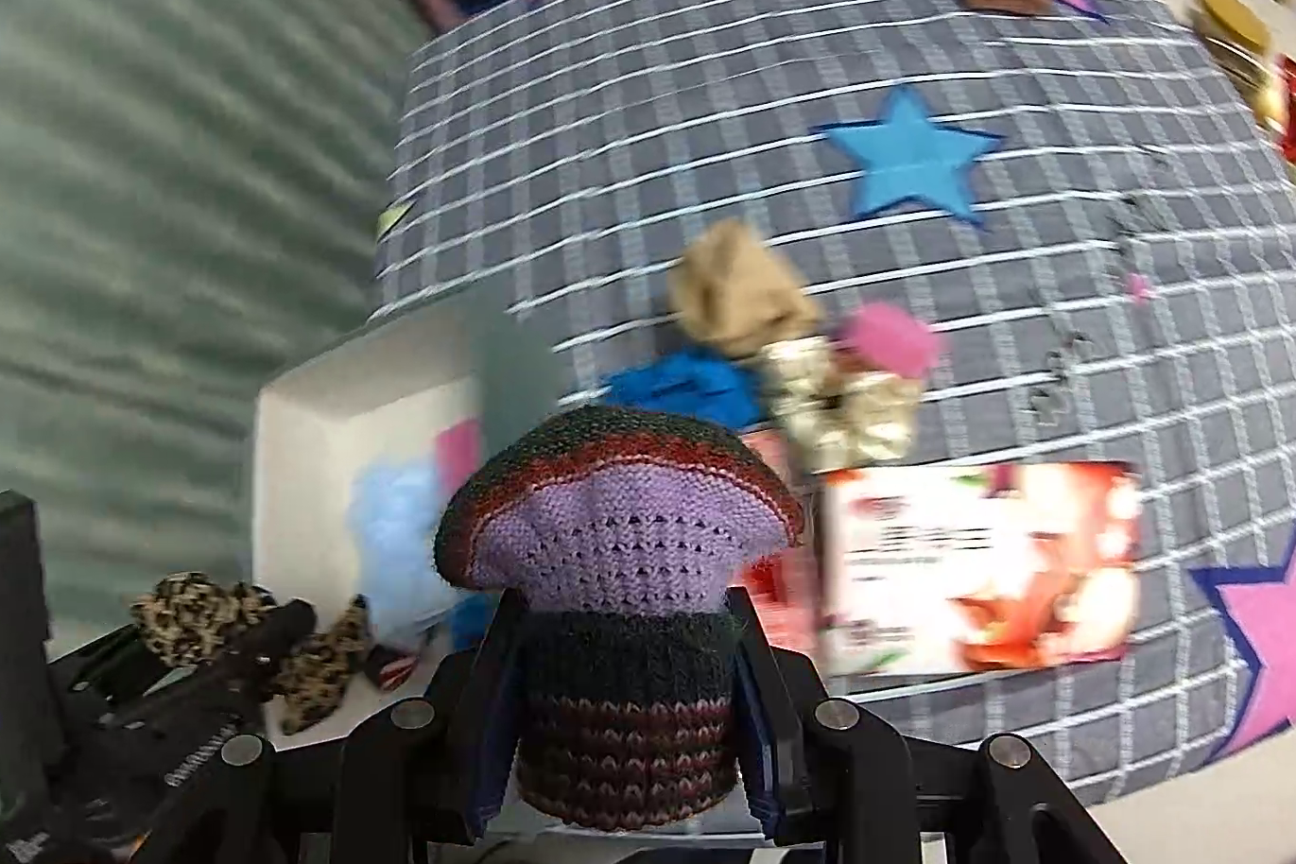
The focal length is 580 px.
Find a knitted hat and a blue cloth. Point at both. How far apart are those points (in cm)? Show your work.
Knitted hat: at (623, 522), depth ≈ 9.5 cm
Blue cloth: at (692, 381), depth ≈ 30.0 cm
Offset across the image ≈ 5.9 cm
Depth offset = 30.0 - 9.5 = 20.5 cm
Total distance = √(offset across the image² + depth offset²) = √(5.9² + 20.5²) = 21.3 cm
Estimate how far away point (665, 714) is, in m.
0.083
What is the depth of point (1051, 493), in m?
0.206
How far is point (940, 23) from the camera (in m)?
0.324
